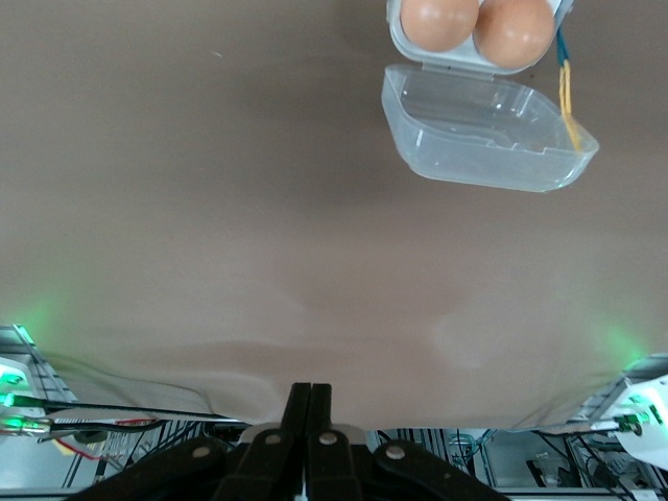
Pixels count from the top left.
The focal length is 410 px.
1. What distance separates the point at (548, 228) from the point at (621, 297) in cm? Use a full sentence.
The distance separating the point at (548, 228) and the point at (621, 297) is roughly 18.8 cm.
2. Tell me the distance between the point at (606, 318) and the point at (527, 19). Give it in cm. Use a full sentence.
A string stretched from the point at (606, 318) to the point at (527, 19) would measure 46.0 cm.
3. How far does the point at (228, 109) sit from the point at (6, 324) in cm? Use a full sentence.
Measured point to point, the point at (6, 324) and the point at (228, 109) are 41.7 cm apart.
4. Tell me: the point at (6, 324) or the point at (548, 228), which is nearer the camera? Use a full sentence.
Of the two, the point at (6, 324) and the point at (548, 228), the one nearest the camera is the point at (548, 228).
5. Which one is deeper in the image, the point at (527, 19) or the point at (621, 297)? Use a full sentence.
In terms of distance to the camera, between the point at (621, 297) and the point at (527, 19) the larger belongs to the point at (621, 297).
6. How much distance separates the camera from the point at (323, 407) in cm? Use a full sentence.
The camera sees the point at (323, 407) at a depth of 14.0 cm.
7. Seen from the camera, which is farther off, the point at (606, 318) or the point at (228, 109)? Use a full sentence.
Out of the point at (606, 318) and the point at (228, 109), the one further from the camera is the point at (606, 318).
